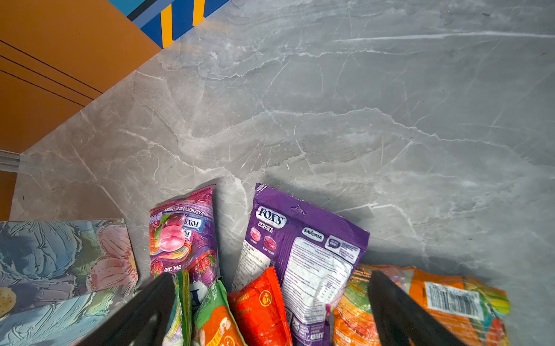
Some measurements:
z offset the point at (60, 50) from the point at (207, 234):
11.1 cm.
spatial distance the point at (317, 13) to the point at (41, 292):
47.4 cm.
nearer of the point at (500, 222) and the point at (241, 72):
The point at (500, 222).
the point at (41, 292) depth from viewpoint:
21.4 cm.
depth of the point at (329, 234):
20.3 cm.
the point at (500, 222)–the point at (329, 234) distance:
14.5 cm.
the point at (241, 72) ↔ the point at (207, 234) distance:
24.0 cm.
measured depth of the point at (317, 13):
29.4 cm.
